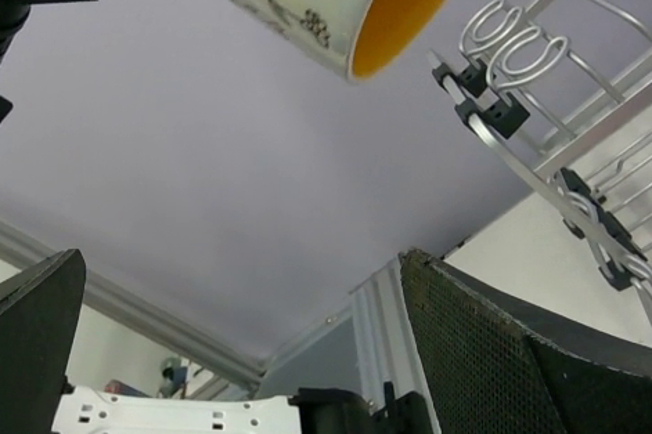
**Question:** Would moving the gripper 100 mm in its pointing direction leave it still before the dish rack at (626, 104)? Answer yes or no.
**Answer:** Yes.

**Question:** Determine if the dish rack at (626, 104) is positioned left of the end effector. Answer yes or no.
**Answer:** No.

